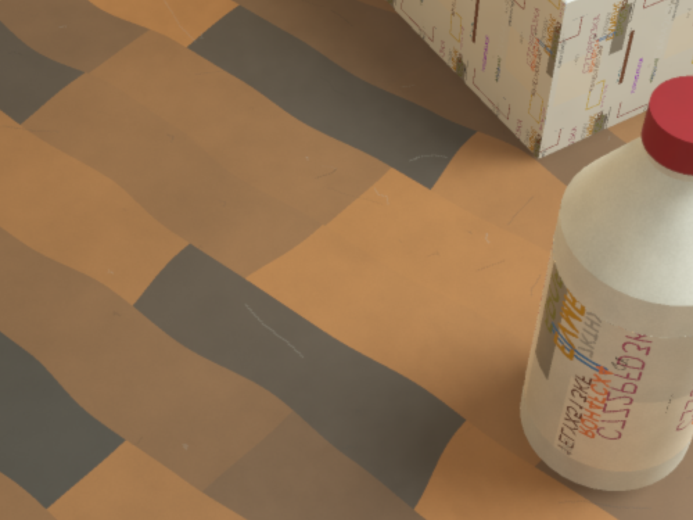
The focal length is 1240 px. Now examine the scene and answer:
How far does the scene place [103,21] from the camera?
2.130 ft

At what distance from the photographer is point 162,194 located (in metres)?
0.571

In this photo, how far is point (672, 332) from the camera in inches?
15.47

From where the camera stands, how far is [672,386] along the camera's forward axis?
0.418 m

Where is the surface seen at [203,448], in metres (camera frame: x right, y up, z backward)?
(-0.056, -0.073, -0.484)

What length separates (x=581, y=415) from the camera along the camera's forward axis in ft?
1.449

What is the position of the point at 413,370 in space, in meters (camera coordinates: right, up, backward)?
(0.028, -0.046, -0.508)

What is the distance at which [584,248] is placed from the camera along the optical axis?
1.289ft

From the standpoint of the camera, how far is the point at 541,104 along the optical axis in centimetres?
56.5

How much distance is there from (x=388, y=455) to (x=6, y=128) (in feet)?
0.830

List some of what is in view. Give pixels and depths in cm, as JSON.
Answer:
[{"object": "bottle", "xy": [645, 291], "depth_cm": 38.3}]

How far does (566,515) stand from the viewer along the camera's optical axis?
46.5 centimetres

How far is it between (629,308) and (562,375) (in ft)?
0.182
